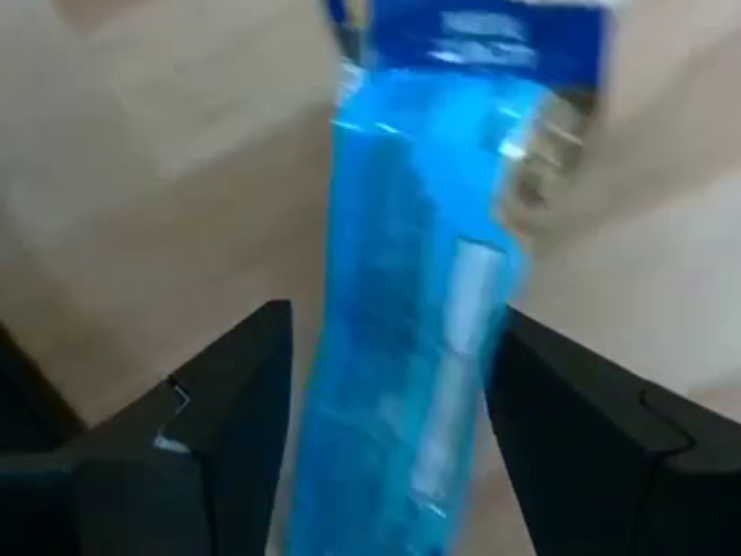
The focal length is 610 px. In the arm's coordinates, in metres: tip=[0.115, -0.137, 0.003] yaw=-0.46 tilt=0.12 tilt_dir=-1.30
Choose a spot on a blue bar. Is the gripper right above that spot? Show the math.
Blue bar: pixel (430, 280)
Going straight down, the gripper lands at: (386, 328)
Offset right in the picture ≈ 0.004 m
Offset up in the picture ≈ 0.017 m
Picture right, in the arm's axes = (cos(yaw), sin(yaw)) = (cos(-0.46), sin(-0.46)) = (0.896, -0.444)
Picture up, in the arm's axes = (-sin(yaw), cos(yaw)) = (0.444, 0.896)
Move = offset right × picture right + offset up × picture up = 0.004 × (0.896, -0.444) + 0.017 × (0.444, 0.896) = (0.011, 0.013) m
Target = tip + move = (0.115, -0.137) + (0.011, 0.013) = (0.126, -0.124) m
Distance to move = √(0.011² + 0.013²) = 0.017 m
Lined up (within 0.02 m)? 0.017 < 0.02, so yes
